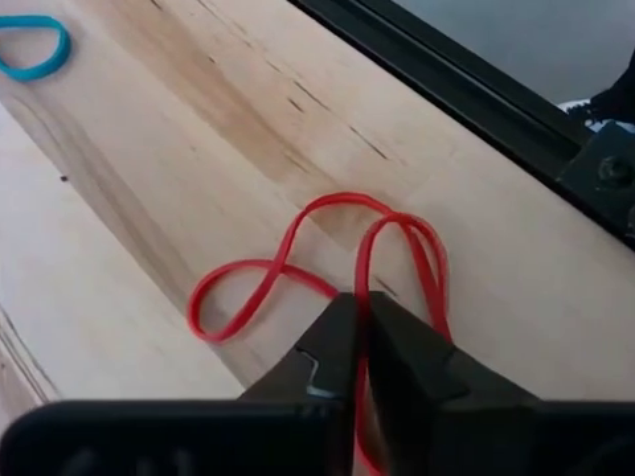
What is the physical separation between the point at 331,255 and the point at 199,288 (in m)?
0.033

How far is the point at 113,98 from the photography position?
0.130 m

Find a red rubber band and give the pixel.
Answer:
(285, 266)

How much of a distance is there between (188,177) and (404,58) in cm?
6.8

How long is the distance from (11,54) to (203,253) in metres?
0.101

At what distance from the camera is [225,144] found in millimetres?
118

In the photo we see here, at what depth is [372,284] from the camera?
102 millimetres

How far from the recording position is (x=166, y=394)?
101mm

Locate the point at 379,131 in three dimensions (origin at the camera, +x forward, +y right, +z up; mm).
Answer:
(112, 16, 28)

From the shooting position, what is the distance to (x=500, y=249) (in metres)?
0.099

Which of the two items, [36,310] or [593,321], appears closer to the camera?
[593,321]

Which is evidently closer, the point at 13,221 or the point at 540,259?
the point at 540,259

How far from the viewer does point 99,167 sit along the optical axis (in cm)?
12.3

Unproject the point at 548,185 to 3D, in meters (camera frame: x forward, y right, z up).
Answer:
(0.103, 0.056, 0.013)

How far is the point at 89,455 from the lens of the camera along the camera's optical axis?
0.035m

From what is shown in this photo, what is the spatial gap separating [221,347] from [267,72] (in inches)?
3.05

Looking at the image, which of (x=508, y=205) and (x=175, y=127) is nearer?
(x=508, y=205)

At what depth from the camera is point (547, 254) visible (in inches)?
3.83
